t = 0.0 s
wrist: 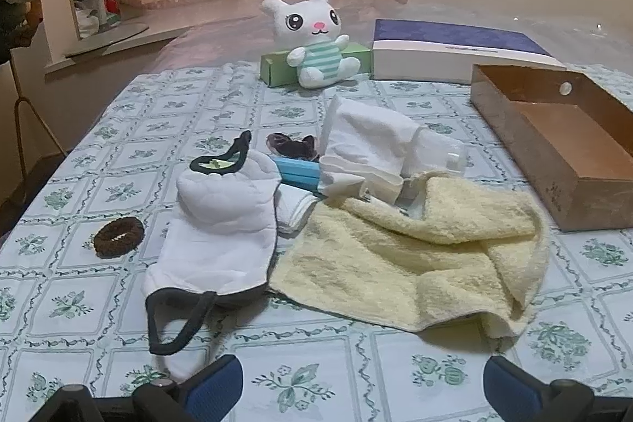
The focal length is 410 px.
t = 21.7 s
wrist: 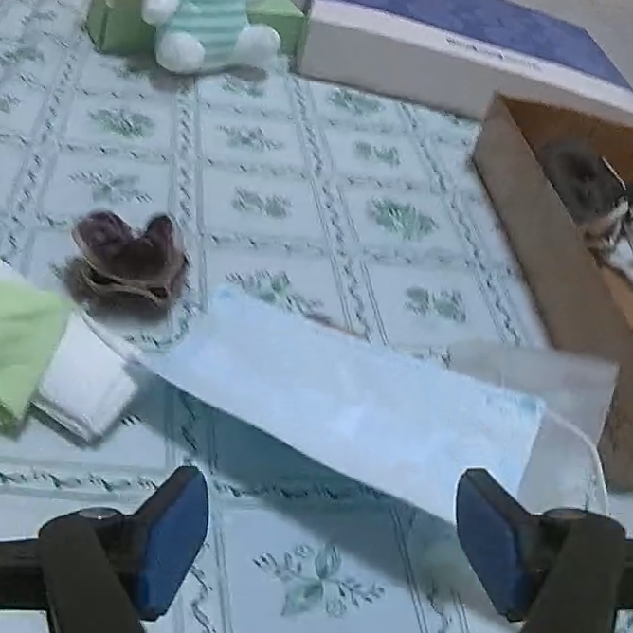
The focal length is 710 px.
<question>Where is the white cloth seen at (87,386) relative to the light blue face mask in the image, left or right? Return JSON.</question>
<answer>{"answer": "left"}</answer>
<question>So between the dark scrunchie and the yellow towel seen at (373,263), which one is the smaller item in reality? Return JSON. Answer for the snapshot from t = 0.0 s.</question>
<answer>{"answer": "dark scrunchie"}</answer>
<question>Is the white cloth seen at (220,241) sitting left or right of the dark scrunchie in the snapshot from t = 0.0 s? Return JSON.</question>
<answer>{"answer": "right"}</answer>
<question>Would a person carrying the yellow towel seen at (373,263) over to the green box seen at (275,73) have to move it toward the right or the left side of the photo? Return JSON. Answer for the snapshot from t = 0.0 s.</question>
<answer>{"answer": "left"}</answer>
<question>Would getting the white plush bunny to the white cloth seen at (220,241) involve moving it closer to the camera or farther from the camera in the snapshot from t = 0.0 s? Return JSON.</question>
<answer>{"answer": "closer"}</answer>
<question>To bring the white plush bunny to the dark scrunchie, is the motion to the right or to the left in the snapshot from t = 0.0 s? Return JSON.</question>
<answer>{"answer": "left"}</answer>
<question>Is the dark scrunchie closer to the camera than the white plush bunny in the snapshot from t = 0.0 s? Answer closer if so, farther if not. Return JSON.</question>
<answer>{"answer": "closer"}</answer>
